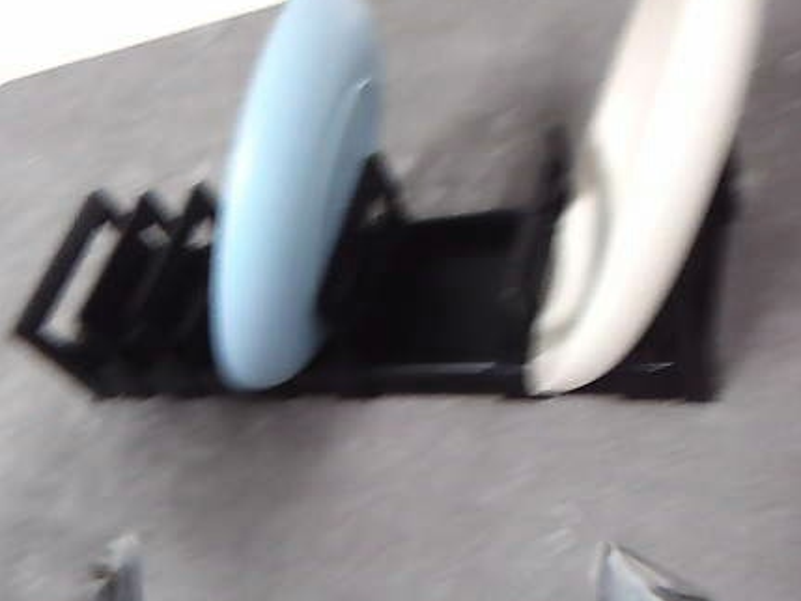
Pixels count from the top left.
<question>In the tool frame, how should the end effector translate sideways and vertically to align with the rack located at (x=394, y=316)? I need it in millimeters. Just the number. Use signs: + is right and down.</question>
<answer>+14, +54</answer>
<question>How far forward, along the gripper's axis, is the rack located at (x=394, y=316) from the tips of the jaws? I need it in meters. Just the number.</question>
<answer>0.348</answer>
